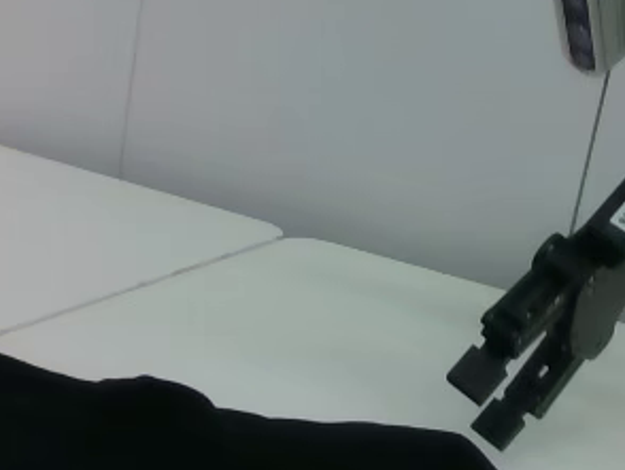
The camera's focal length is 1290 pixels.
The distance between the lens and the point at (290, 366) is 26.5 inches.
From the viewpoint of this photo, the point at (171, 177) is 38.5 inches away.
For the point at (606, 451) versus the point at (215, 300), the deeper object is the point at (215, 300).
